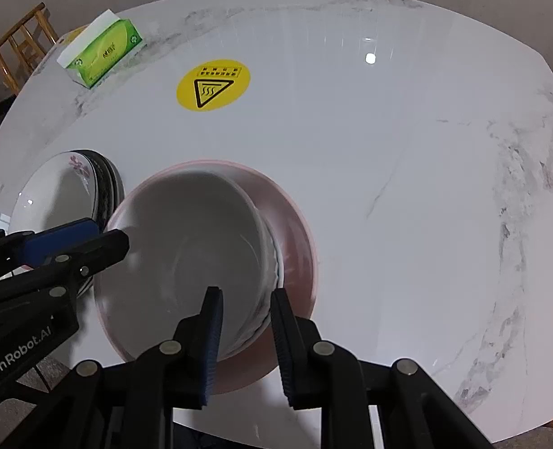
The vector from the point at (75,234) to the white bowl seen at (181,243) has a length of 2.7 inches.
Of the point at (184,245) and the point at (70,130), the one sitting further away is the point at (70,130).
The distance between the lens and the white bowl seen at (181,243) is 6.5 inches.
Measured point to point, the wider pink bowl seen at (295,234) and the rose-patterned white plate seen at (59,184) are 12.3 inches apart.
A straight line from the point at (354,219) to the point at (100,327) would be 10.9 inches long.
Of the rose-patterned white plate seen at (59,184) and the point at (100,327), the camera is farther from the rose-patterned white plate seen at (59,184).
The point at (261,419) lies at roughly 7.7 inches from the camera.
